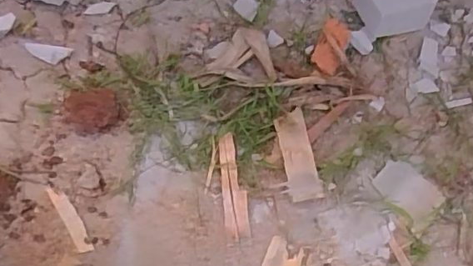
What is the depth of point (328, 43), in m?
0.749
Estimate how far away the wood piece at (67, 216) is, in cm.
62.3
